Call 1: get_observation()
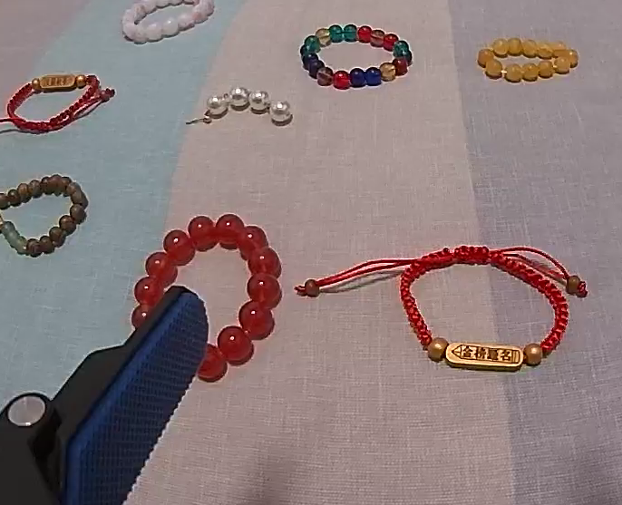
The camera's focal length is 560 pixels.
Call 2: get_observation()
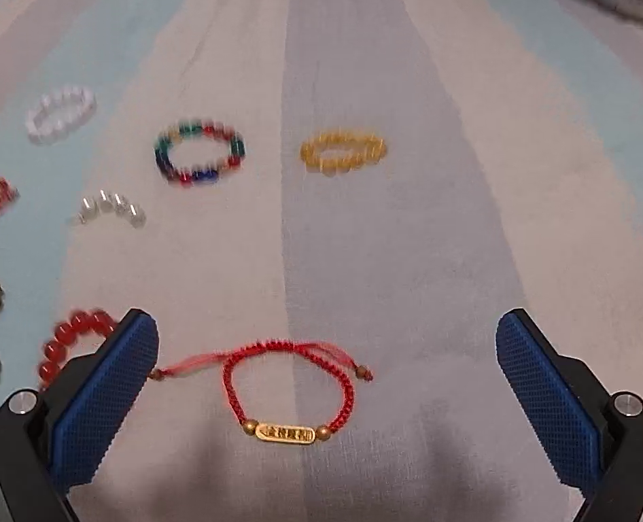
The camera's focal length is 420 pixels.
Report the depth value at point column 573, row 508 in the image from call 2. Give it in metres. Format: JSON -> {"value_m": 0.178}
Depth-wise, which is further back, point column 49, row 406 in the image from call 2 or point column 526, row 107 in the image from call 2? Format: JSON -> {"value": "point column 526, row 107 in the image from call 2"}
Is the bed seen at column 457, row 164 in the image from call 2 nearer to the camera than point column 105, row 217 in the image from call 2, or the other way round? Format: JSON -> {"value": "point column 105, row 217 in the image from call 2"}
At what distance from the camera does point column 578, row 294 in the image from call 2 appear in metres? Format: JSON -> {"value_m": 0.245}
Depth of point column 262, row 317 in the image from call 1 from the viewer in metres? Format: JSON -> {"value_m": 0.227}
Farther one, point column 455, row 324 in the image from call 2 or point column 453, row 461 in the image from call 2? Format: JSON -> {"value": "point column 455, row 324 in the image from call 2"}
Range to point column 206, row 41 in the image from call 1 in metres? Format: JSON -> {"value_m": 0.353}
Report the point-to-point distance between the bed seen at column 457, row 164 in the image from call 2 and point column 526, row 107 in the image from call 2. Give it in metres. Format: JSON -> {"value_m": 0.121}
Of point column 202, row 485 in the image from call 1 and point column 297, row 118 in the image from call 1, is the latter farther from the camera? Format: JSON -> {"value": true}
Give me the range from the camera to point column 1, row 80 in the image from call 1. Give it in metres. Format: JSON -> {"value_m": 0.361}
